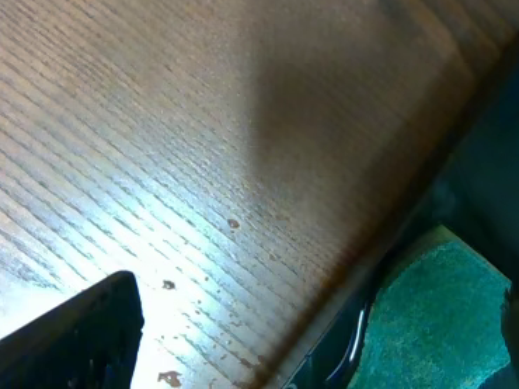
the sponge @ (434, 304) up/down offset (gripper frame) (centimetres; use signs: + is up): -6.8
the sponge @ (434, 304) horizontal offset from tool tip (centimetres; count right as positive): +4.5
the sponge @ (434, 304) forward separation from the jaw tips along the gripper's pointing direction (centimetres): 6.4
